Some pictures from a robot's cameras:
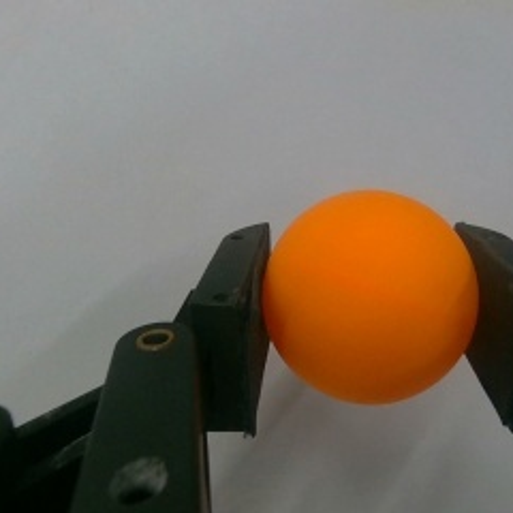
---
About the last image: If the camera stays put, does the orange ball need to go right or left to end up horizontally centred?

Left.

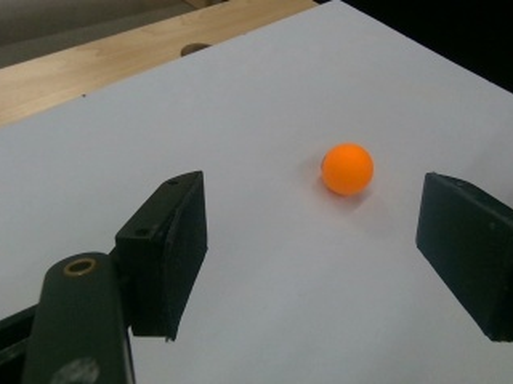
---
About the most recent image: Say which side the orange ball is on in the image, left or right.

Right.

